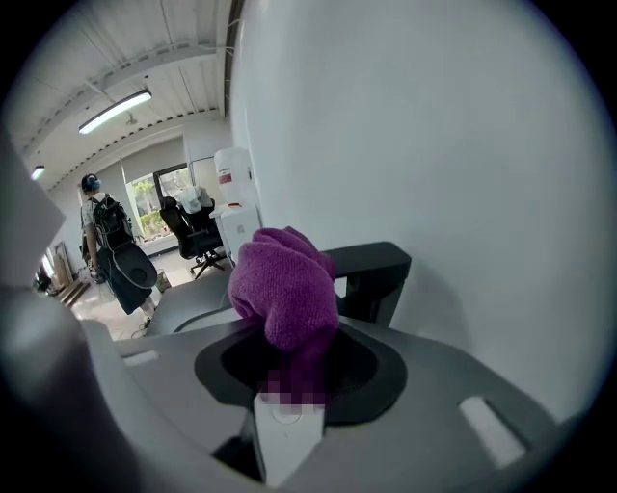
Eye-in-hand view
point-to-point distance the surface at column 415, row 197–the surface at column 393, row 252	7 cm
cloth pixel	column 284, row 284
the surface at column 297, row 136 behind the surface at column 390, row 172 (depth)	16 cm
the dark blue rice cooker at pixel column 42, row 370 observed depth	not in this picture
